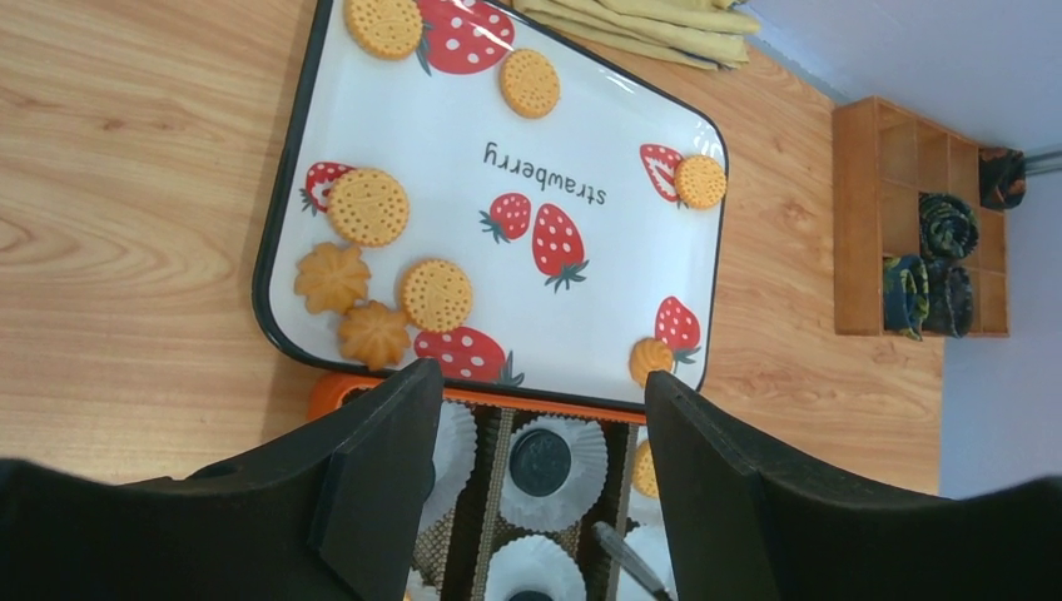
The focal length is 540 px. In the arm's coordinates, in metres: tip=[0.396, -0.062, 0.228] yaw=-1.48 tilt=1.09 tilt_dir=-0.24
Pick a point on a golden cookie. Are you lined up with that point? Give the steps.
Golden cookie: pixel (366, 197)
Spot straight below the gripper: (365, 368)
Gap right in the image ~ -0.005 m
Gap up in the image ~ 0.103 m
Image right, in the arm's axes = (cos(yaw), sin(yaw)) = (cos(-1.48), sin(-1.48)) = (0.091, -0.996)
Image up, in the arm's axes = (-sin(yaw), cos(yaw)) = (0.996, 0.091)
Move = gap right * image right + gap up * image up = -0.005 * (0.091, -0.996) + 0.103 * (0.996, 0.091) = (0.102, 0.014) m
Goal = tip + move = (0.396, -0.062) + (0.102, 0.014) = (0.498, -0.048) m
Distance to move = sqrt(0.102**2 + 0.014**2) = 0.103 m
Lined up (within 0.02 m)? 0.103 >= 0.02, so no
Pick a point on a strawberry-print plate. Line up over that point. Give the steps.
Strawberry-print plate: pixel (547, 205)
Spot straight below the gripper: (365, 368)
Gap right in the image ~ 0.130 m
Gap up in the image ~ 0.124 m
Image right, in the arm's axes = (cos(yaw), sin(yaw)) = (cos(-1.48), sin(-1.48)) = (0.091, -0.996)
Image up, in the arm's axes = (-sin(yaw), cos(yaw)) = (0.996, 0.091)
Move = gap right * image right + gap up * image up = 0.130 * (0.091, -0.996) + 0.124 * (0.996, 0.091) = (0.135, -0.118) m
Goal = tip + move = (0.396, -0.062) + (0.135, -0.118) = (0.531, -0.180) m
Distance to move = sqrt(0.135**2 + (-0.118)**2) = 0.179 m
Already lined up (within 0.02 m)? 0.179 >= 0.02, so no
